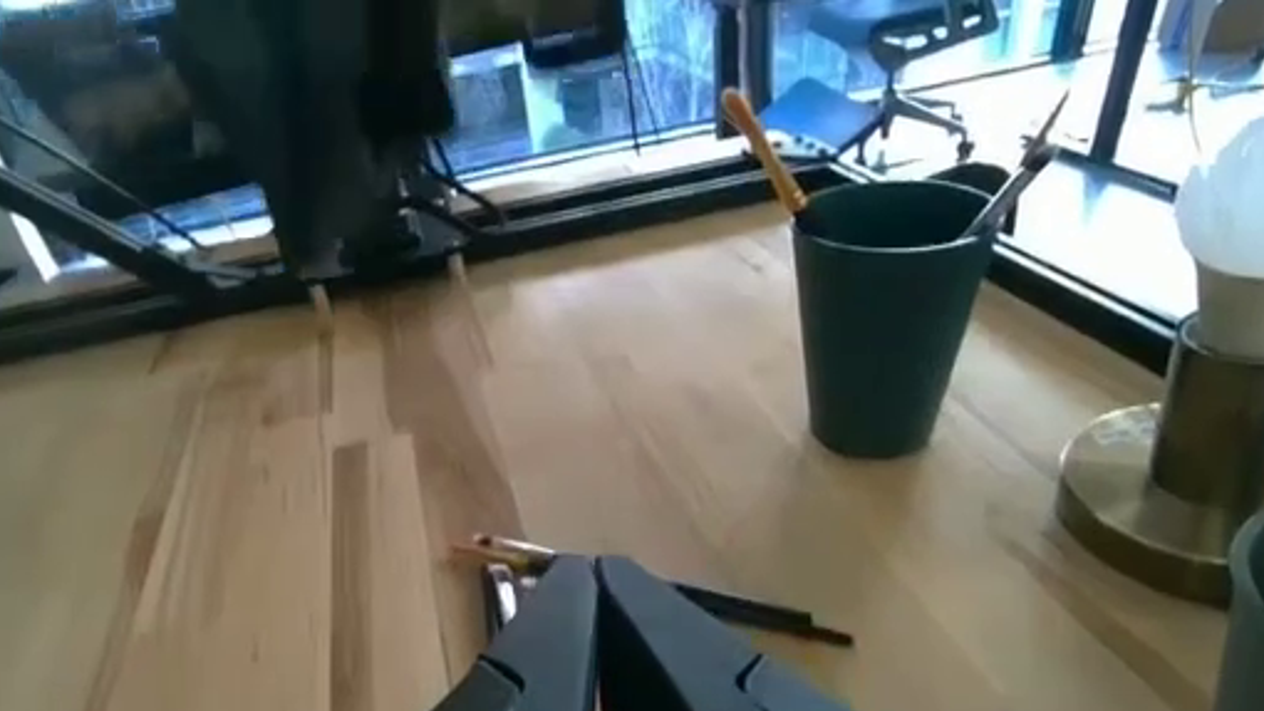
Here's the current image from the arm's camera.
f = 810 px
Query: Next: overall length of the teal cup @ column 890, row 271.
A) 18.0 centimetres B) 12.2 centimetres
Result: B
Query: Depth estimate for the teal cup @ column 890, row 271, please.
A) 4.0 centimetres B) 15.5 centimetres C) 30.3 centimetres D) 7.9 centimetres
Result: C
